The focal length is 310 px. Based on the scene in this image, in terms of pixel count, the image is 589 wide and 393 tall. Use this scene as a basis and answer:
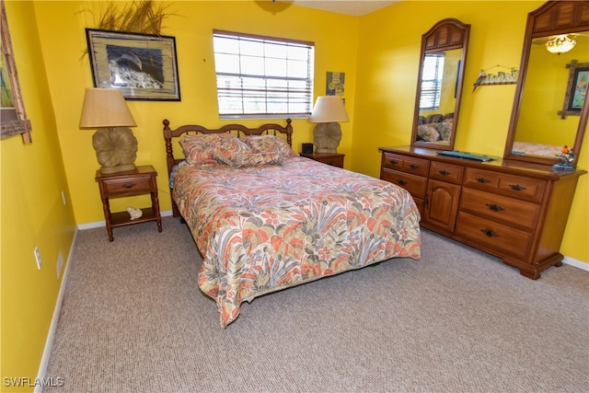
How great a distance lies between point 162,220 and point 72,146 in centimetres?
115

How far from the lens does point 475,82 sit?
119 inches

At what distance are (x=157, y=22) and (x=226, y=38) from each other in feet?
2.43

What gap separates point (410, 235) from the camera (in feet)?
8.05

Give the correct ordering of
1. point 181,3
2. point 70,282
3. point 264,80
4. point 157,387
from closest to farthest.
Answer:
point 157,387 → point 70,282 → point 181,3 → point 264,80

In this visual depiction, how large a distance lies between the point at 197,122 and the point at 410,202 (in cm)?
254

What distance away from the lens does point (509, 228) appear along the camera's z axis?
8.28 ft

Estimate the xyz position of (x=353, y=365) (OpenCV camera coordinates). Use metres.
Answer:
(0.31, 0.87, 1.61)

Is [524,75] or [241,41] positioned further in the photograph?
[241,41]

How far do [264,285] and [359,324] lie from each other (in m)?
0.63

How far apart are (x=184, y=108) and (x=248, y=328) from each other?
2633 millimetres

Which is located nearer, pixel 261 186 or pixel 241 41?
pixel 261 186

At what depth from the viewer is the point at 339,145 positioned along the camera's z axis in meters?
4.62

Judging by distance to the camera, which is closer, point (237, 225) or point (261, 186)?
point (237, 225)

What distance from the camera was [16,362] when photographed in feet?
4.00

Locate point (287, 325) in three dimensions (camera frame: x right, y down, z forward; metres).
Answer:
(-0.04, 0.79, 1.91)

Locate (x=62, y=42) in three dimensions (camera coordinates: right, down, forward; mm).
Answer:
(-2178, -1441, 2922)

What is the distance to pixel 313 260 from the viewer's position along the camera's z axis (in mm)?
2062

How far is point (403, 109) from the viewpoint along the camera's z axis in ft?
12.6

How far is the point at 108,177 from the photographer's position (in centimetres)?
289

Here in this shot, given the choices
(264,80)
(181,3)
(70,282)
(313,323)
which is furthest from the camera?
(264,80)

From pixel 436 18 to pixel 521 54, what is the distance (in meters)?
1.04

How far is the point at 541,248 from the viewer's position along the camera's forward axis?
2.40 meters
